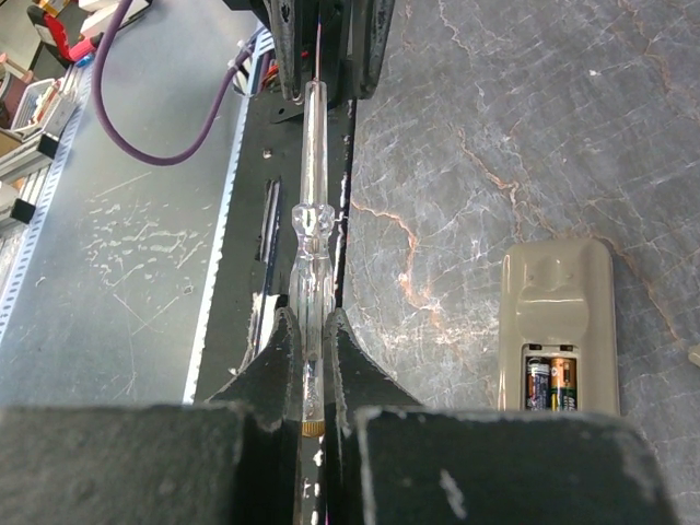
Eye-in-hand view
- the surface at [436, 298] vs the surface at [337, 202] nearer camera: the surface at [436, 298]
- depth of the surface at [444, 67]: 13.5 inches
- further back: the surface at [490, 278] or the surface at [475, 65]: the surface at [475, 65]
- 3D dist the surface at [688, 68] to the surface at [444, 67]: 5.7 inches
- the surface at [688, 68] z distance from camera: 10.0 inches
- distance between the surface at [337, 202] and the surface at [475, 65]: 5.2 inches
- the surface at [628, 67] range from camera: 10.7 inches
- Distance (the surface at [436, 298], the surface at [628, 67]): 6.6 inches
